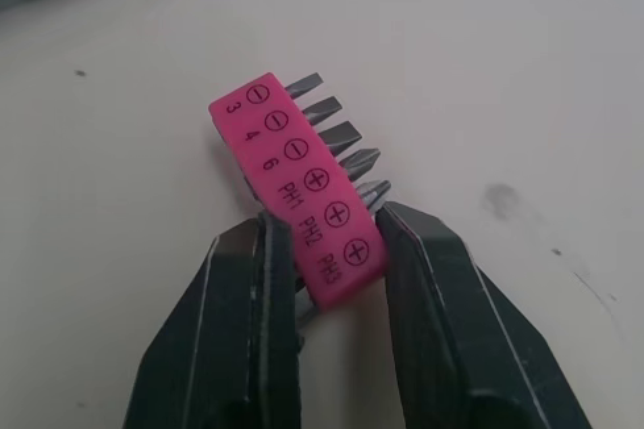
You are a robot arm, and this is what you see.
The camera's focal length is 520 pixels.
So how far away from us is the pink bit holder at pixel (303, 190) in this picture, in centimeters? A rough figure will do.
10 cm
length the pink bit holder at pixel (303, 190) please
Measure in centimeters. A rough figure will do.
5 cm
